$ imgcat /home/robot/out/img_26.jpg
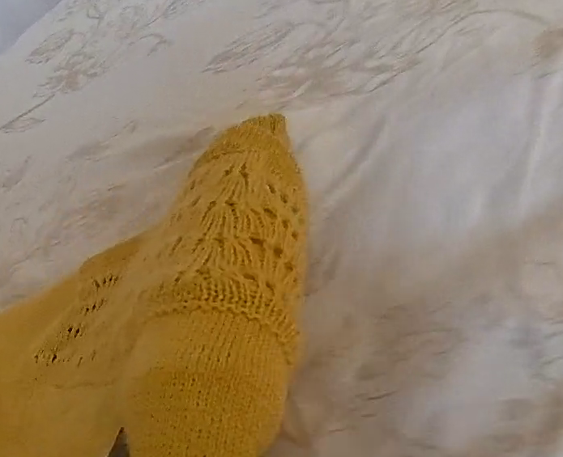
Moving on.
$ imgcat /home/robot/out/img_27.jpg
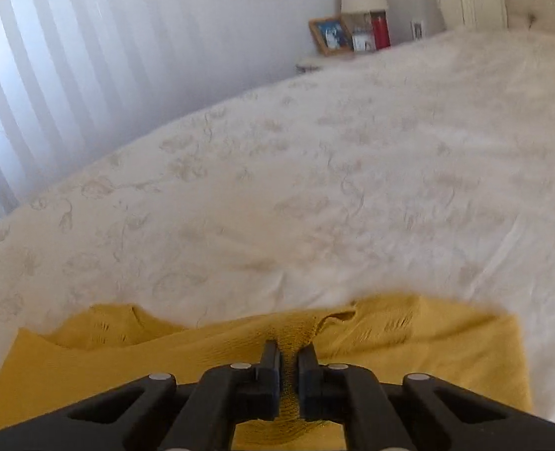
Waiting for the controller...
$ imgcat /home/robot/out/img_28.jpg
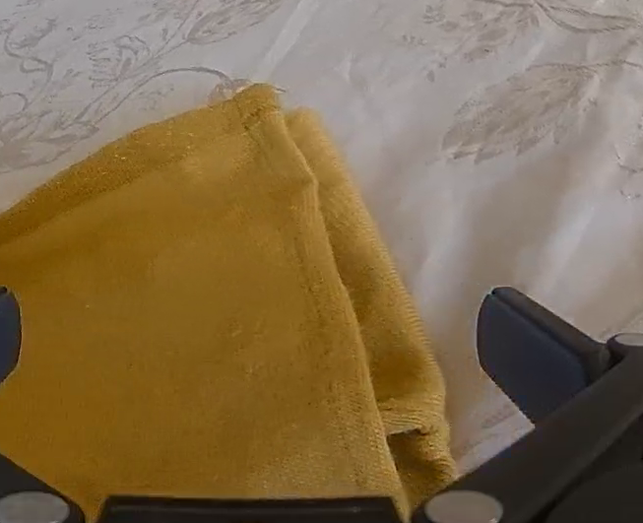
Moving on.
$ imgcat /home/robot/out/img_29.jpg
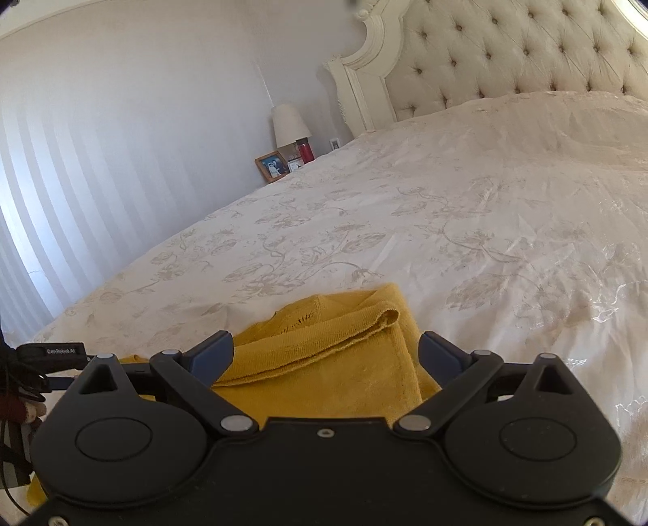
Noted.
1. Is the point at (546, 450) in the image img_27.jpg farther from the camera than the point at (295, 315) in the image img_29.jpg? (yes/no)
No.
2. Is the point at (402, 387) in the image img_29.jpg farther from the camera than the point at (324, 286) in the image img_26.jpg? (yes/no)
No.
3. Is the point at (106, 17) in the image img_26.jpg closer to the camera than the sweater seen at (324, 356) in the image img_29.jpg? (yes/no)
No.
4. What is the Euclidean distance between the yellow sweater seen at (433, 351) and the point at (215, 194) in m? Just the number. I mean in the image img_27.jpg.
0.340
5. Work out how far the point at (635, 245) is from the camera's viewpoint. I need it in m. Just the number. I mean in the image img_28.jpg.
0.195
